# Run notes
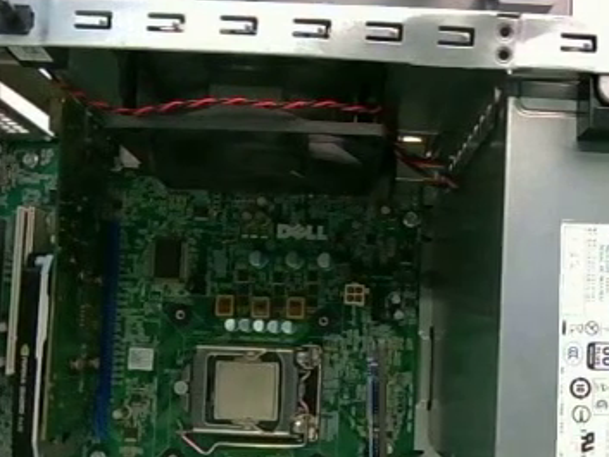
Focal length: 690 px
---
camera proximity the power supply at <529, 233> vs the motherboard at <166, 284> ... power supply
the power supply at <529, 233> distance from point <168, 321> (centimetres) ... 20.5
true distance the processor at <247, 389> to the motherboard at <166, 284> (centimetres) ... 7.0
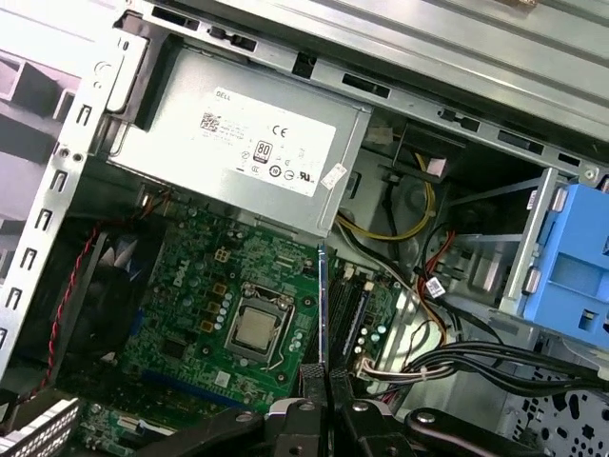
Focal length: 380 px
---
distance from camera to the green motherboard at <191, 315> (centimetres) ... 35.2
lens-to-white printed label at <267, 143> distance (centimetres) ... 21.6
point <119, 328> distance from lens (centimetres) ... 28.2
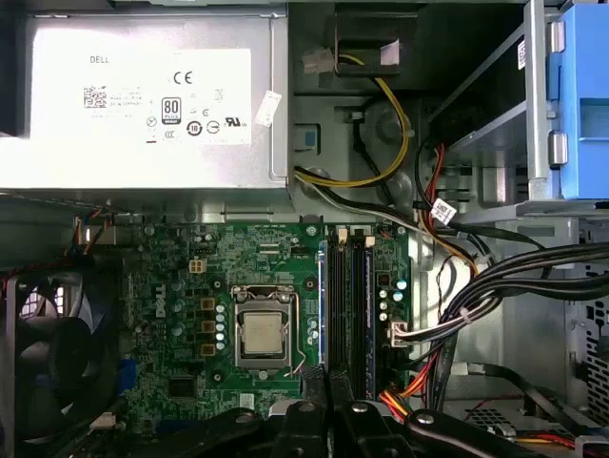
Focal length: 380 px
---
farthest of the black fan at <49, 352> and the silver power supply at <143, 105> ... black fan
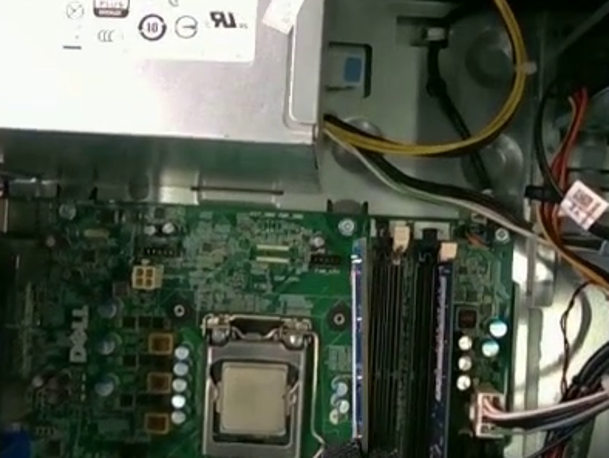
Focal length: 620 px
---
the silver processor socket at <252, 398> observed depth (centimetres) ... 28.0
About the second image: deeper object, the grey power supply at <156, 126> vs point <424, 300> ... point <424, 300>
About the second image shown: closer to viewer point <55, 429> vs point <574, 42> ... point <574, 42>
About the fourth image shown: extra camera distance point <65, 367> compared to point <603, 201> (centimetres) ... 9.3
